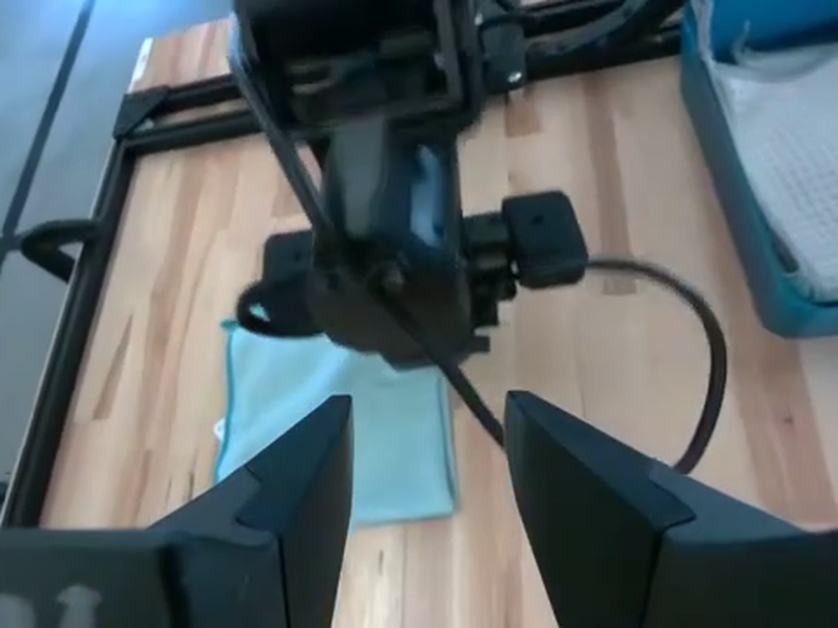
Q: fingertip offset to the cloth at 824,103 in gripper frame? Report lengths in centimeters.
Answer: Right: 28.8 centimeters, up: 6.4 centimeters and forward: 30.2 centimeters.
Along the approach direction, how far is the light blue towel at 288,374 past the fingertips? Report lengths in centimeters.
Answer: 32.3 centimeters.
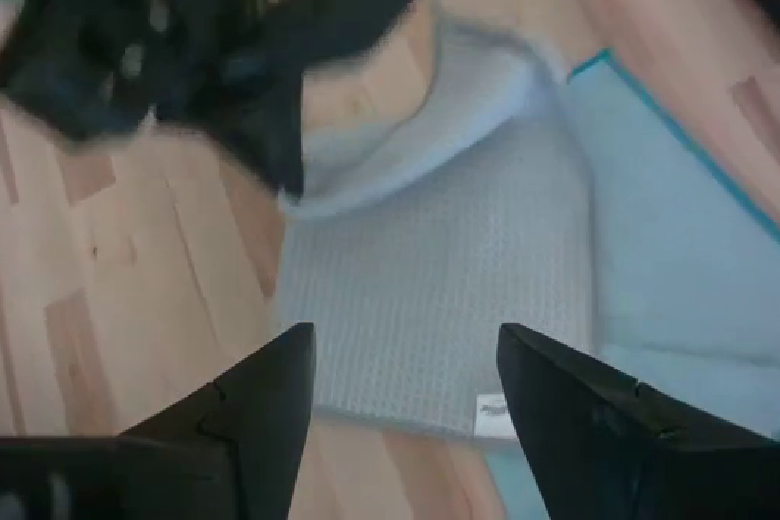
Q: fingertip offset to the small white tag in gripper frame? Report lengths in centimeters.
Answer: Right: 7.2 centimeters, down: 14.9 centimeters and forward: 15.2 centimeters.
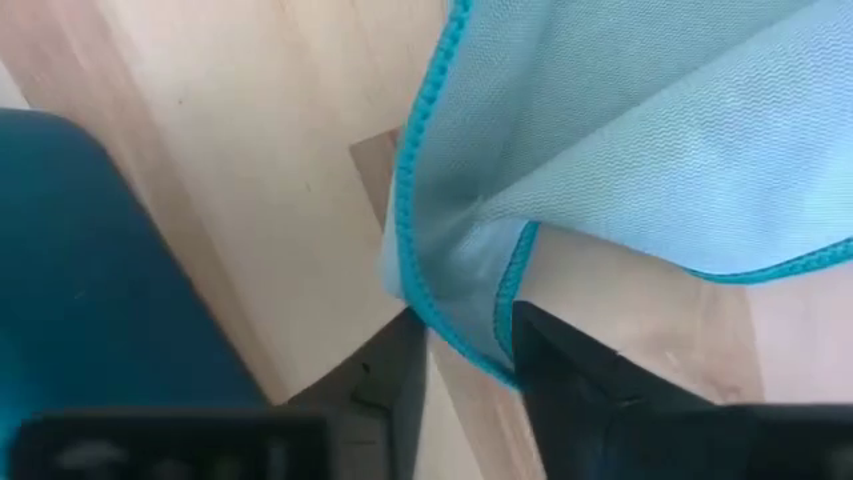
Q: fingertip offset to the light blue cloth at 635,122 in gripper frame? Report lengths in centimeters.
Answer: Right: 3.3 centimeters, up: 4.8 centimeters and back: 0.2 centimeters.
